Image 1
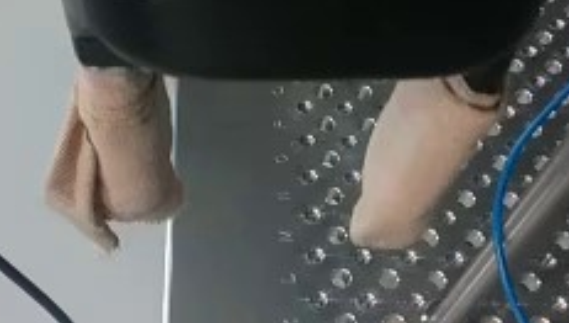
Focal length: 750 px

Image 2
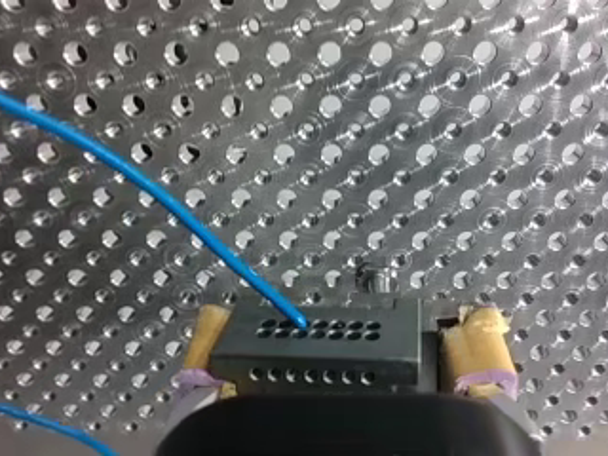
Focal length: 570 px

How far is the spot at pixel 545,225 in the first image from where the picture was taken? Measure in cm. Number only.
23.0
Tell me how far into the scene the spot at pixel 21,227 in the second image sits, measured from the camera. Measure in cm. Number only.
26.8
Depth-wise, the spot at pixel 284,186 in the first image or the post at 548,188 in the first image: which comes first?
post at 548,188 in the first image
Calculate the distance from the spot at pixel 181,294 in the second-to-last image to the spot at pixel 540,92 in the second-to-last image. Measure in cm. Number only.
20.8
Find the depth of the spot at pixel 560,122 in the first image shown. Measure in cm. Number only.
37.9
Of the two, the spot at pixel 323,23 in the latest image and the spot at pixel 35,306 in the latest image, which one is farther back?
spot at pixel 35,306 in the latest image
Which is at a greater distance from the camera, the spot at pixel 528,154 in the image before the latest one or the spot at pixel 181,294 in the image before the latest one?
spot at pixel 528,154 in the image before the latest one
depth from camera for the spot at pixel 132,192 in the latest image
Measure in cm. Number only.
25.6
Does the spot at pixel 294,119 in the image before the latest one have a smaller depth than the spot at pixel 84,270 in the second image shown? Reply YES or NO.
NO.
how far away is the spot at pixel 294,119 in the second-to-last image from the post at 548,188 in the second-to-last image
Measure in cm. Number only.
16.4
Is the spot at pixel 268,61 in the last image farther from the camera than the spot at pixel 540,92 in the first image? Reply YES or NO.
NO.
